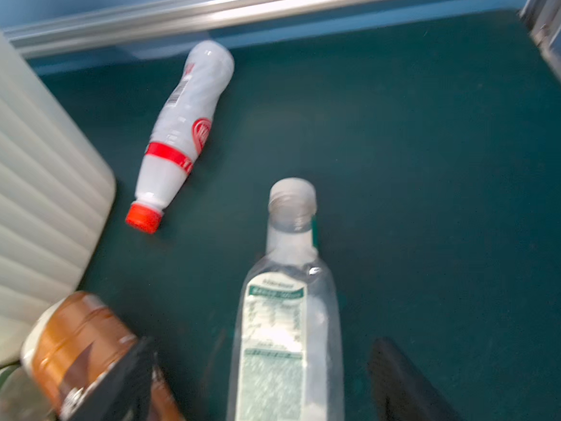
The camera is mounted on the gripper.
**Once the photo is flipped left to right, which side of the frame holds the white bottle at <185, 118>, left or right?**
Right.

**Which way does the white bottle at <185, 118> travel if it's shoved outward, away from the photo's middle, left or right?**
Left.

